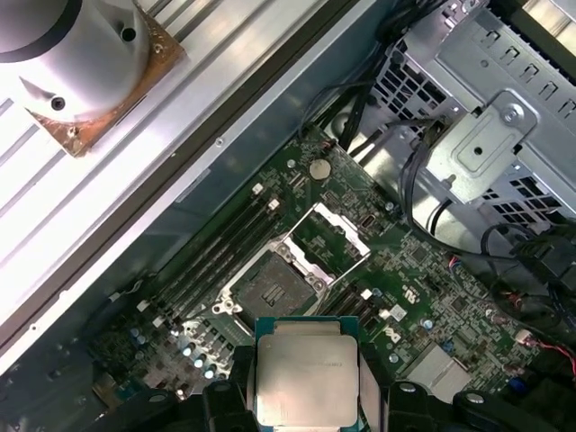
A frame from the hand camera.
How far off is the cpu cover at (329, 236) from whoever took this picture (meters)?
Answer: 0.336
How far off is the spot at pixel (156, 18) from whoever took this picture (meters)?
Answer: 0.370
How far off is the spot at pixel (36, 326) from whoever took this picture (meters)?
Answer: 0.184
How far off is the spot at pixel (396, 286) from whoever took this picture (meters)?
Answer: 0.332
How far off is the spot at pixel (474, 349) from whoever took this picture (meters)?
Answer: 0.328
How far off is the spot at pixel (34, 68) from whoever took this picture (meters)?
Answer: 0.282
